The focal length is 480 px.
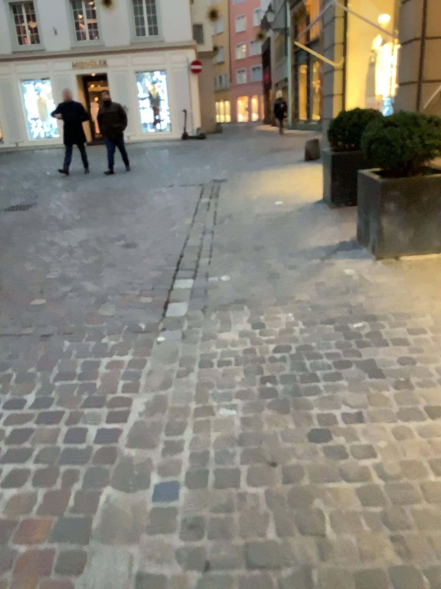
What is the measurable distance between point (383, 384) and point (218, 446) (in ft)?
2.66

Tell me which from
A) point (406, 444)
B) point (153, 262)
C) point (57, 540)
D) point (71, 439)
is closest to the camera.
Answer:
point (57, 540)

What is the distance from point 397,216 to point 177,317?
1.87 meters

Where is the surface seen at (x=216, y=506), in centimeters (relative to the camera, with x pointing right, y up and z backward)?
(-1, -71, -158)

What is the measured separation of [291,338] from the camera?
2.64m

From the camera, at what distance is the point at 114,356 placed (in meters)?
2.59

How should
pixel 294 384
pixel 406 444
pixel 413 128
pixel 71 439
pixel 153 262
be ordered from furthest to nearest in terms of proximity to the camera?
pixel 153 262
pixel 413 128
pixel 294 384
pixel 71 439
pixel 406 444

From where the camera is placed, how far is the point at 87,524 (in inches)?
60.8

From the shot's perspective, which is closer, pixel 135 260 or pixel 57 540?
pixel 57 540

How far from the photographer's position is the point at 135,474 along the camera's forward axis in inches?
69.0

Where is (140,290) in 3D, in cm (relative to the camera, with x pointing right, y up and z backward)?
(-57, -1, -350)

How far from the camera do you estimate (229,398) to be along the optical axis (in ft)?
7.07

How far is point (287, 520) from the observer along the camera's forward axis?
151 centimetres

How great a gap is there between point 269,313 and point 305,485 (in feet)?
4.74

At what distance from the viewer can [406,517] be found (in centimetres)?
148

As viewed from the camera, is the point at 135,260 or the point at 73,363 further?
the point at 135,260

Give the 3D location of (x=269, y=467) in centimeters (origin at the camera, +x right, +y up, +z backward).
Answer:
(18, -64, -173)

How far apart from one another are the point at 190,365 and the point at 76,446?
2.42 ft

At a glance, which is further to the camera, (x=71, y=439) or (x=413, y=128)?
(x=413, y=128)

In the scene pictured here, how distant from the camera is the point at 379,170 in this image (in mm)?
3738

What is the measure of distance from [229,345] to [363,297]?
3.31 feet

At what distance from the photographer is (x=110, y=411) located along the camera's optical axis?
2.12 m

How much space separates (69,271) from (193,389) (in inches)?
83.7
